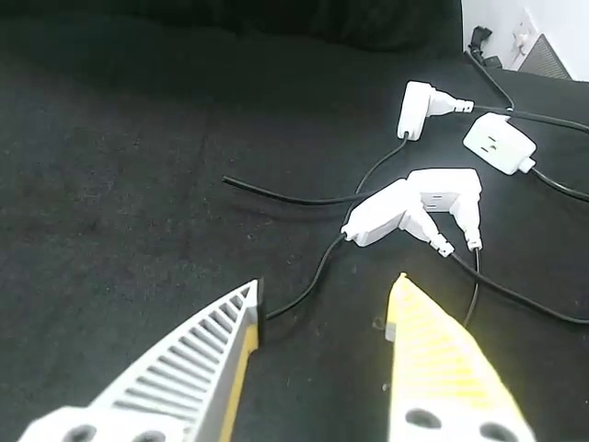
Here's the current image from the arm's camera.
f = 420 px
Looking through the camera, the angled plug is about 34.3 centimetres away.
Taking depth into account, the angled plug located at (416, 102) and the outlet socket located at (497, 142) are 7.1 centimetres apart.
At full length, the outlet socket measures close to 5.6 centimetres.
